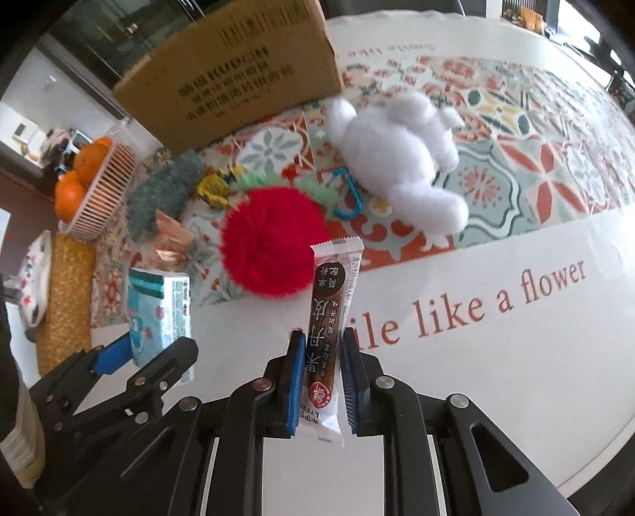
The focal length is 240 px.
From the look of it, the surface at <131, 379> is 9 centimeters from the camera.
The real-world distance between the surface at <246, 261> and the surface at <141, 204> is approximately 21 centimeters.
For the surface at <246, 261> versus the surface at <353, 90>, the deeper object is the surface at <353, 90>.
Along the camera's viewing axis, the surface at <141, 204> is 23 centimeters out.
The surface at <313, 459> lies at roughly 15 centimeters from the camera.
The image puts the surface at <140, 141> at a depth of 36 centimeters.
